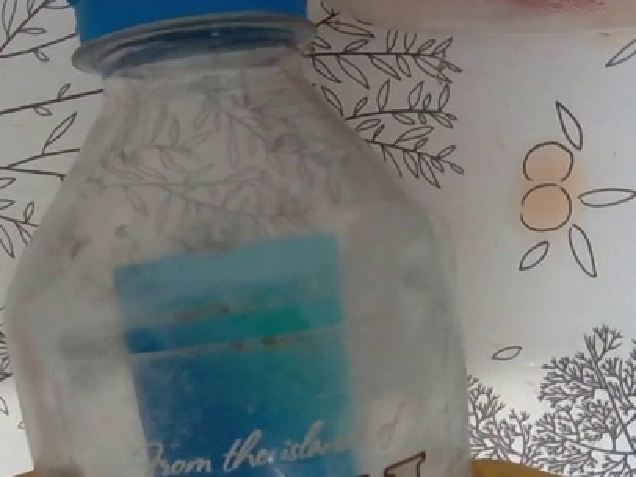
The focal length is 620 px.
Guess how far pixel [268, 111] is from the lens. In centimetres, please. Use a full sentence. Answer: The camera is separated from pixel [268, 111] by 7cm.
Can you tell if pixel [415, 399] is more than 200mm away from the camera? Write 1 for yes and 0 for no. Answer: 0
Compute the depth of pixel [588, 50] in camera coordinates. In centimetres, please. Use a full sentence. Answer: Pixel [588, 50] lies at roughly 11cm from the camera.
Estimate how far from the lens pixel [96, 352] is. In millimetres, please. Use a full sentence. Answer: Pixel [96, 352] sits 65mm from the camera.
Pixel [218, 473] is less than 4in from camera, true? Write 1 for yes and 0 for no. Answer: 1
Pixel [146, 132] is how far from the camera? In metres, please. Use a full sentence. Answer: In camera coordinates, pixel [146, 132] has a depth of 0.07m.
